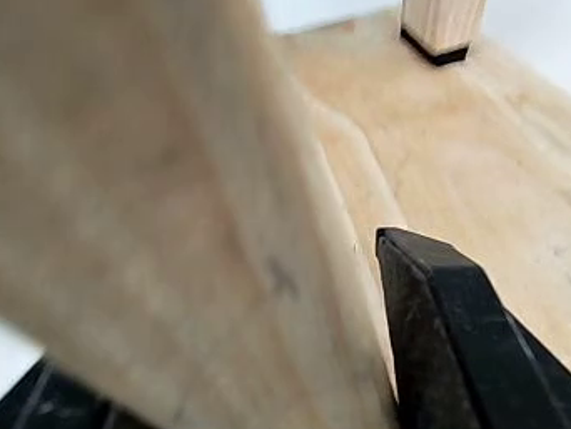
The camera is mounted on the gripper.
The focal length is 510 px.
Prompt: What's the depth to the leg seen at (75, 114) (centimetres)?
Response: Approximately 4.0 centimetres.

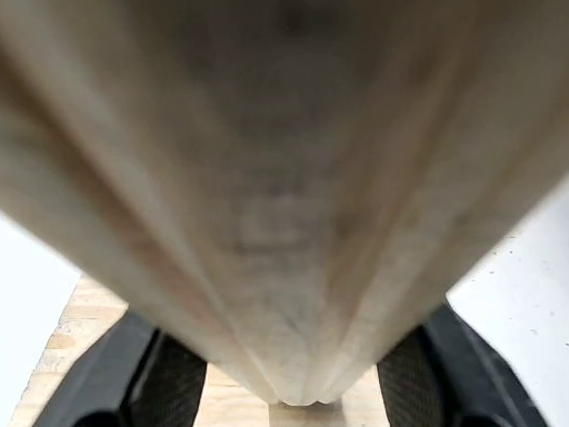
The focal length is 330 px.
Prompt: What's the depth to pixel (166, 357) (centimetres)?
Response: Approximately 6.2 centimetres.

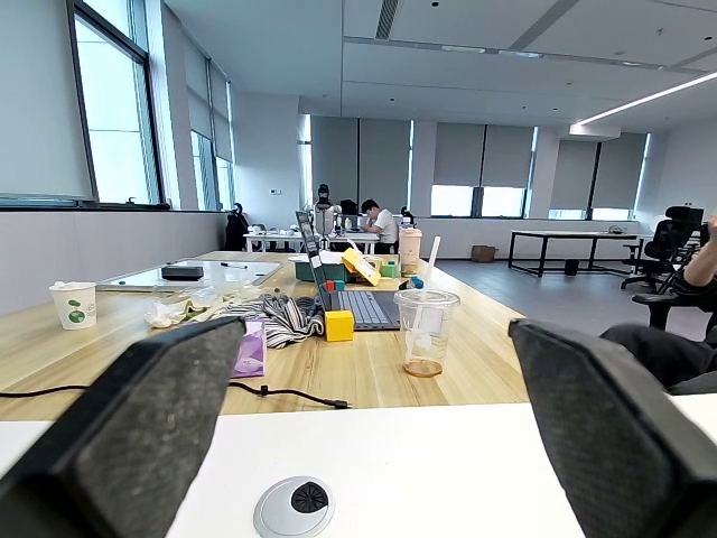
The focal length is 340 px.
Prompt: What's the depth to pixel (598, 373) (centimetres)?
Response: Approximately 6.1 centimetres.

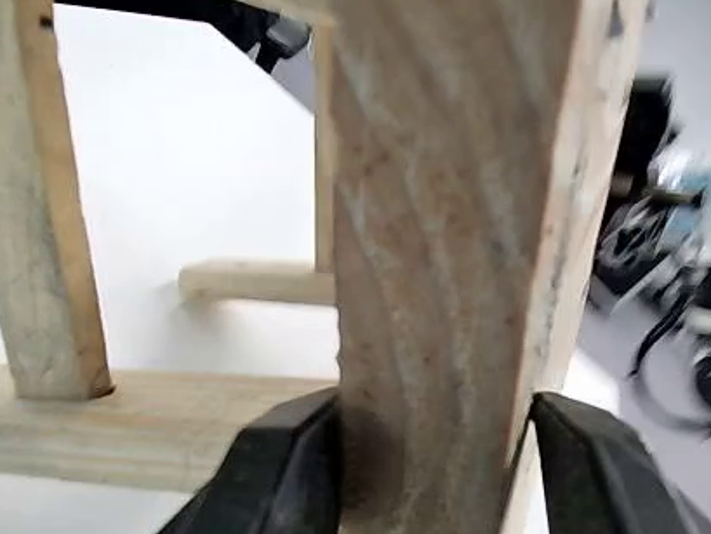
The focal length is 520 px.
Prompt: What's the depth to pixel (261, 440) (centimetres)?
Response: Approximately 7.4 centimetres.

